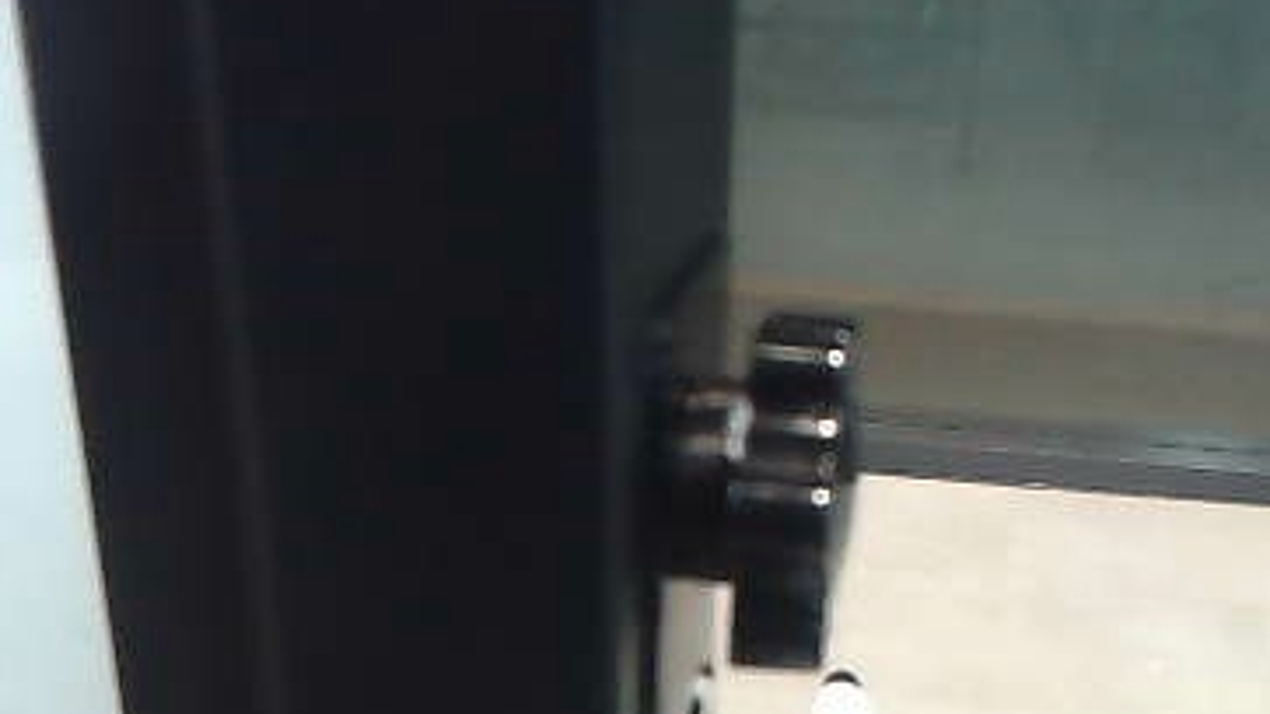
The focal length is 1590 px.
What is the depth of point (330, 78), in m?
0.07
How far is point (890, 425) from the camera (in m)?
2.14
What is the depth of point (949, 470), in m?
2.16
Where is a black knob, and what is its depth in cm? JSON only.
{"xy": [764, 453], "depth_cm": 9.0}
